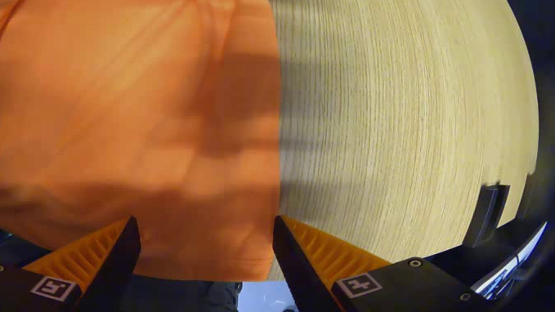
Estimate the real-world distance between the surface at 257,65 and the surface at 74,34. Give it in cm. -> They're about 13.1 cm apart.
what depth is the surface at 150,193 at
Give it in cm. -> About 14.6 cm from the camera.
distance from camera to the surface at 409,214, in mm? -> About 195 mm.
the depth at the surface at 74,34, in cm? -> Depth: 12.0 cm.
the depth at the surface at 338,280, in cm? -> 9.0 cm, roughly.
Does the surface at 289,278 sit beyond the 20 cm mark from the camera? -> No
